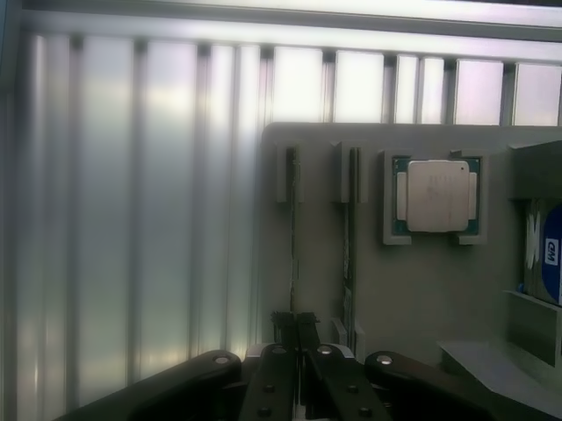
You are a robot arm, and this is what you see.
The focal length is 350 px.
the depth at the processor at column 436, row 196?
roughly 8.1 in
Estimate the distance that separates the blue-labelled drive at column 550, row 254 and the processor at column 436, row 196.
roughly 2.8 in
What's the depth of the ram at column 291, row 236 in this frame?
roughly 8.6 in
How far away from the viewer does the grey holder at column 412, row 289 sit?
roughly 8.7 in
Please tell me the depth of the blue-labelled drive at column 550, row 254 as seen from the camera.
roughly 7.8 in
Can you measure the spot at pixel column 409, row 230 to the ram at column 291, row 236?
roughly 2.8 in
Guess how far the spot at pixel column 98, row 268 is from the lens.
roughly 8.7 in
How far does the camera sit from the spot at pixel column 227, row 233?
roughly 8.8 in
